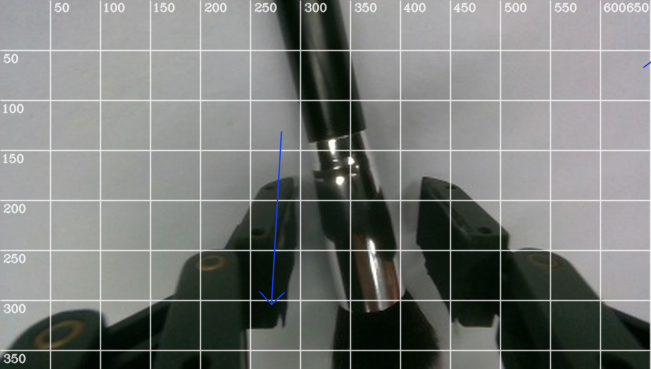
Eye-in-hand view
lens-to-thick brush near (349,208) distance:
0.089 m
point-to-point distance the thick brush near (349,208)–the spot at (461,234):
0.030 m
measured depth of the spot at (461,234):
0.070 m
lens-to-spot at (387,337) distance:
0.082 m
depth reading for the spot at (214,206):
0.108 m
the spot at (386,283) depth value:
0.082 m
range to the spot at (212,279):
0.061 m
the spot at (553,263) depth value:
0.064 m
